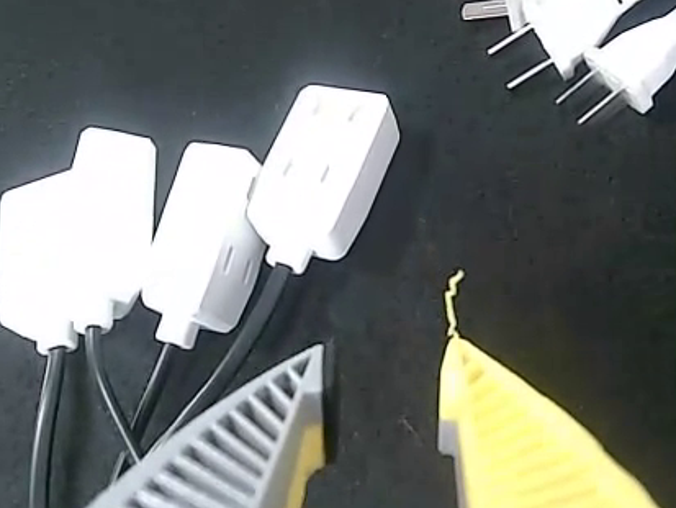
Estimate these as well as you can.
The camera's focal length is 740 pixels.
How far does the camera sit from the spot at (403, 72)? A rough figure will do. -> approximately 24 cm
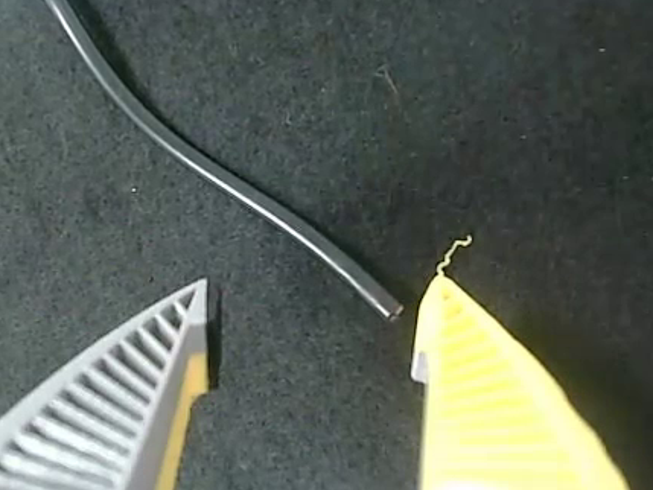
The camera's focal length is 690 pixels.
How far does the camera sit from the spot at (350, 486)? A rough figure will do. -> approximately 15 cm
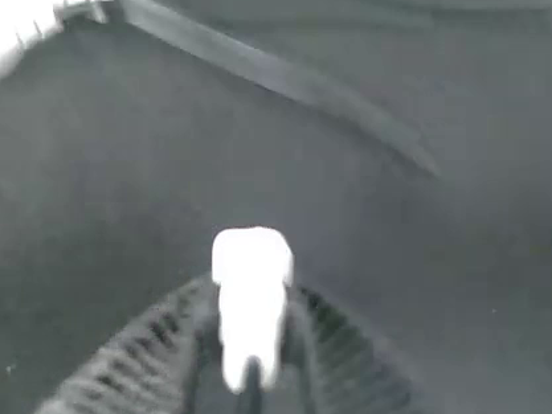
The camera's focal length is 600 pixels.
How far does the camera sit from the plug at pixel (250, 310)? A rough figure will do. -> approximately 12 cm
